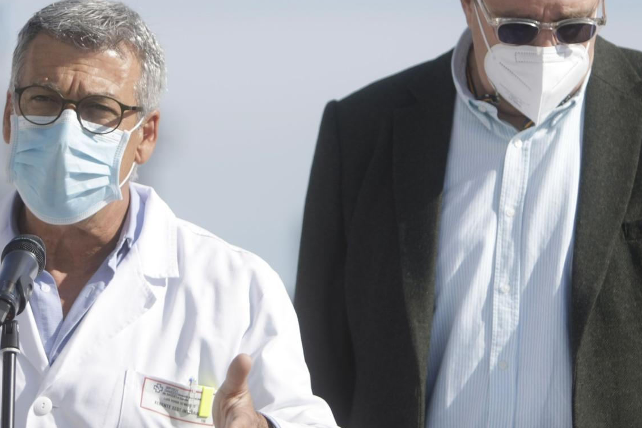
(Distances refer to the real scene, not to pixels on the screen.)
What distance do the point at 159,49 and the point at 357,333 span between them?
3.30 feet

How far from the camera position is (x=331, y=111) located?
8.00 m

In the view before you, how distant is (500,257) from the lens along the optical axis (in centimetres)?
711

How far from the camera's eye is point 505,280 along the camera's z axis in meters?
7.06

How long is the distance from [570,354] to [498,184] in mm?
645

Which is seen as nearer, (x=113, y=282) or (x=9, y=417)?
(x=9, y=417)

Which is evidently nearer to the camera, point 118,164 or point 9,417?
point 9,417

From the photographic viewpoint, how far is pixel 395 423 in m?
6.97

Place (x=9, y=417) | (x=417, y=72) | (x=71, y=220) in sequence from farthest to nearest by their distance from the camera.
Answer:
(x=417, y=72), (x=71, y=220), (x=9, y=417)

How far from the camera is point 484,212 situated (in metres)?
7.25

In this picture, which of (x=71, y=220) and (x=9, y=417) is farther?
(x=71, y=220)

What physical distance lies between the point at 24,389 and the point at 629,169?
1.81 meters

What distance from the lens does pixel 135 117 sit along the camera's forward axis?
21.8ft

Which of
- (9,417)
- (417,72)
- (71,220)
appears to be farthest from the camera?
(417,72)

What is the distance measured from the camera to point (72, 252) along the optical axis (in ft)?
22.2

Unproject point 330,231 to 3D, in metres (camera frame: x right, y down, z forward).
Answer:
(0.03, 0.05, 7.62)

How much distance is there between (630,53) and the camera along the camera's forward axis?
770 centimetres

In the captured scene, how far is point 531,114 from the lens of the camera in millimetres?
7089

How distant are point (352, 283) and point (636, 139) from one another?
2.84 ft

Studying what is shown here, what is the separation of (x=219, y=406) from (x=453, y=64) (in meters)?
2.37

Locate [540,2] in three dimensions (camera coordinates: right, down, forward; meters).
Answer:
(0.56, -0.54, 7.02)

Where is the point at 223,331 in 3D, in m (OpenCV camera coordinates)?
(-0.23, 0.28, 6.48)

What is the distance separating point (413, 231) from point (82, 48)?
3.83 feet
